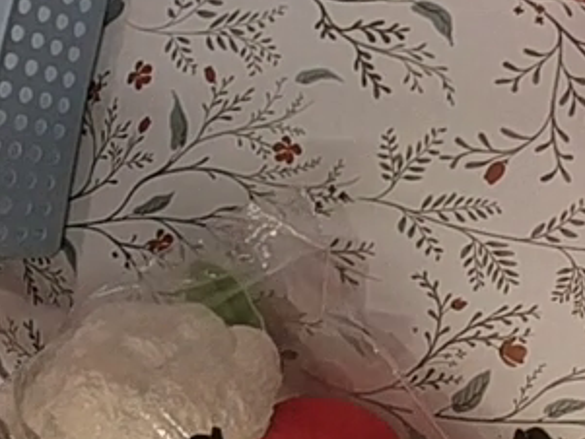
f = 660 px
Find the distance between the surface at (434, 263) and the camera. 292 millimeters.
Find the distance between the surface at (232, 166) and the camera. 337 millimeters.
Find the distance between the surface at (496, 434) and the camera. 278 millimeters.
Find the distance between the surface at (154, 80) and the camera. 361 millimeters.
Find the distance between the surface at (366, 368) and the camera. 304 millimeters.
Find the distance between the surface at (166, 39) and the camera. 359 millimeters.
